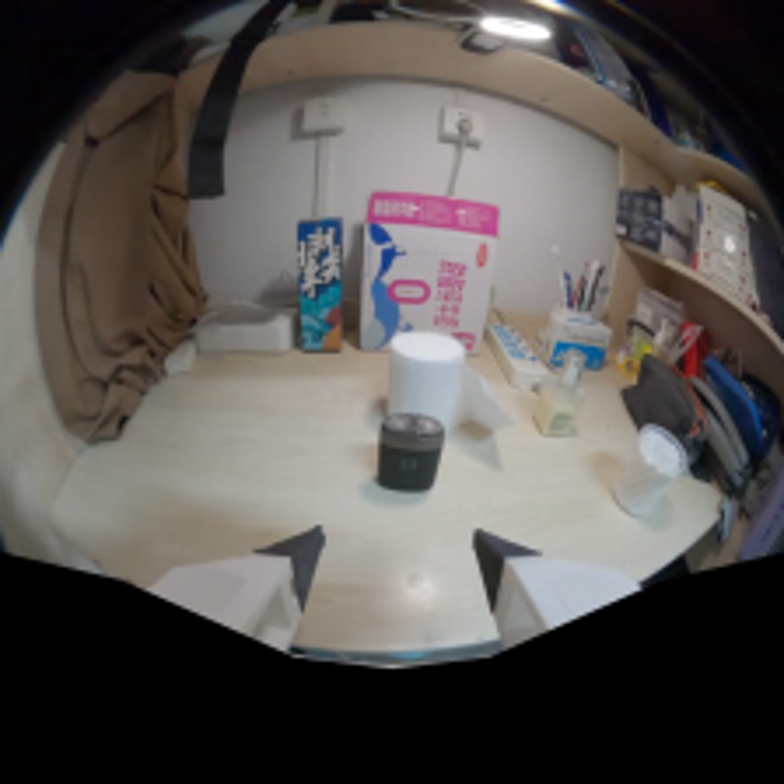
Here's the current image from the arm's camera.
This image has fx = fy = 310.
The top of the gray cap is 8cm above the table.
